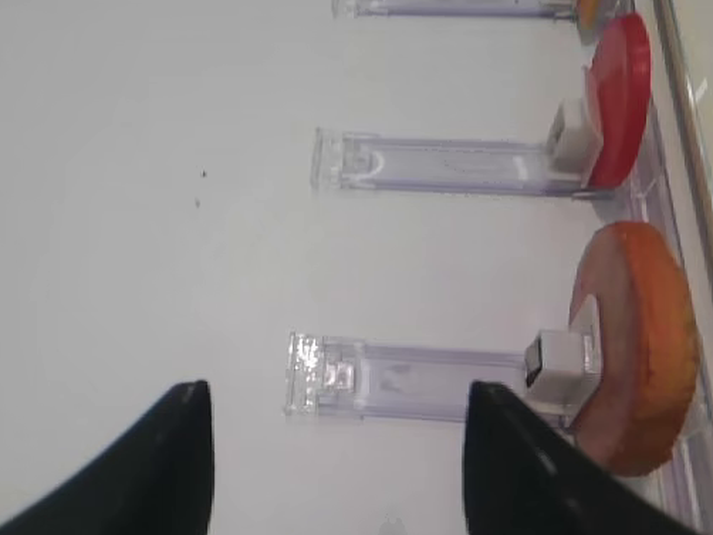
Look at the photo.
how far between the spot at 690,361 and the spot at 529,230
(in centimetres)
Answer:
14.3 cm
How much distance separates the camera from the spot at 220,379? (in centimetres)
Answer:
32.9 cm
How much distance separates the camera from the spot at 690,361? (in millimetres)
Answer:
233 mm
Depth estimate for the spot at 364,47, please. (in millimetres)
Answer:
436 mm
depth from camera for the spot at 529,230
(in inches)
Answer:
14.4 in
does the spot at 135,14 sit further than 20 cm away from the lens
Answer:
yes
